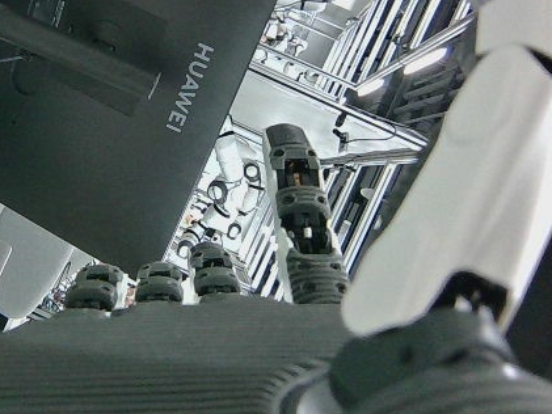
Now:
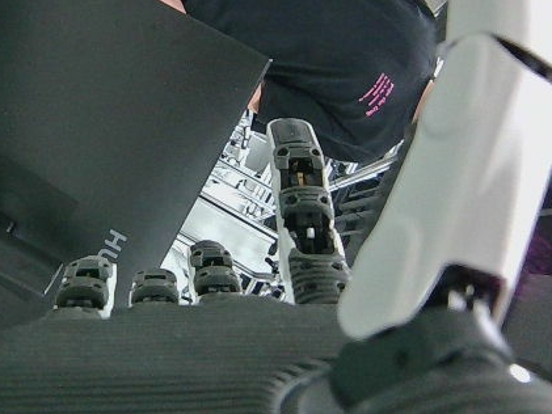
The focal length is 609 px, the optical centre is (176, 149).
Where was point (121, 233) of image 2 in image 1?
[208, 45]
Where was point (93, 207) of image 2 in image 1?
[181, 25]
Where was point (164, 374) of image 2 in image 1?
on the gripper
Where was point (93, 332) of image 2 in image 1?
on the gripper
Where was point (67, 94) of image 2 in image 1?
out of view
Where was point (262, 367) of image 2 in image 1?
on the gripper
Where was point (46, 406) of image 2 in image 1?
on the gripper
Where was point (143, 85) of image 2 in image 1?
out of view
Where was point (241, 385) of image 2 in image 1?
on the gripper
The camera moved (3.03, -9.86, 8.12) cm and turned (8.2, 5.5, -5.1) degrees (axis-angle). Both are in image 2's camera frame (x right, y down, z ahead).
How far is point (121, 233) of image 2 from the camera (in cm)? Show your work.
Match in image 1: (208, 45)
Lens distortion: small
Without the rotation = (208, 45) rotated by (-8.2, -5.5, 5.1) degrees = (155, 134)
Shift in y = 134 − 233 = -99 px
Pixels from centre = 134 − 149 = -15 px
Depth = (focal length × move down − pixels from centre × move ahead) / shift = (609 × (-9.86) − (-15) × 8.12) / (-99) = (-6004.74 − (-121.8)) / (-99) = -5882.94 / (-99) = 59.4 cm
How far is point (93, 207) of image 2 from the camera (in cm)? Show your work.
Match in image 1: (181, 25)
Lens distortion: small
Without the rotation = (181, 25) rotated by (-8.2, -5.5, 5.1) degrees = (130, 112)
Shift in y = 112 − 207 = -95 px
Pixels from centre = 112 − 149 = -37 px
Depth = (focal length × move down − pixels from centre × move ahead) / shift = (609 × (-9.86) − (-37) × 8.12) / (-95) = (-6004.74 − (-300.44)) / (-95) = -5704.3 / (-95) = 60.0 cm
